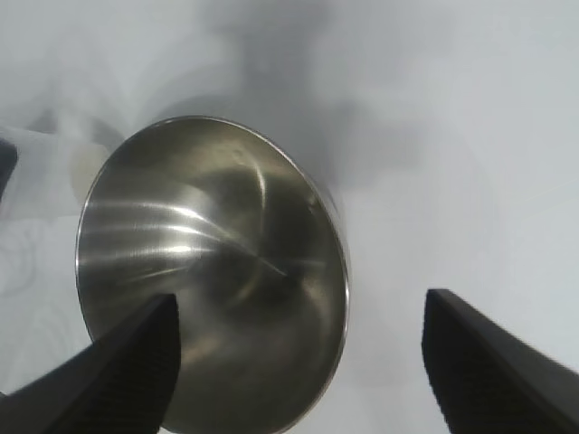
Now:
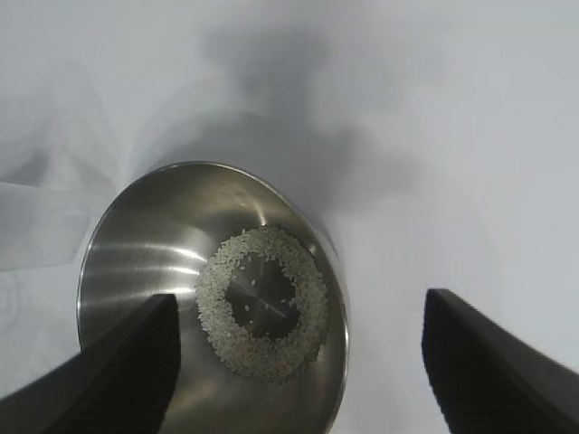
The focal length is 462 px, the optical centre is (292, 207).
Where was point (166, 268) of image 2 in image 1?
[166, 227]
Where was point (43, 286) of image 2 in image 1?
[43, 245]
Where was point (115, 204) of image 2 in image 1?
[110, 161]
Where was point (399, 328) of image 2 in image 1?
[399, 285]
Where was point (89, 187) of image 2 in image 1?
[84, 145]
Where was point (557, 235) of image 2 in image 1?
[562, 192]
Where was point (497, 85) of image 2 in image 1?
[506, 35]
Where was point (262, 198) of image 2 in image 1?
[262, 156]
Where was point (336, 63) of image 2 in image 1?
[338, 12]
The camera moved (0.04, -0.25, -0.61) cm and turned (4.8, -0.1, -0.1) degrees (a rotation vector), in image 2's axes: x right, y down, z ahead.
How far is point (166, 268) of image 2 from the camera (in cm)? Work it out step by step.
Match in image 1: (166, 227)
Lens distortion: small
With the camera's turn undone = (166, 227) rotated by (-4.8, 0.1, 0.1) degrees = (166, 266)
Parallax in y = 266 - 268 = -2 px, too small to triangulate
Estimated depth ≈ 36.7 cm
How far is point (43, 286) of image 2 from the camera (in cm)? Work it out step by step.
Match in image 1: (43, 245)
Lens distortion: small
With the camera's turn undone = (43, 245) rotated by (-4.8, 0.1, 0.1) degrees = (41, 284)
Parallax in x = 41 - 43 = -2 px, too small to triangulate
Estimated depth ≈ 46.6 cm
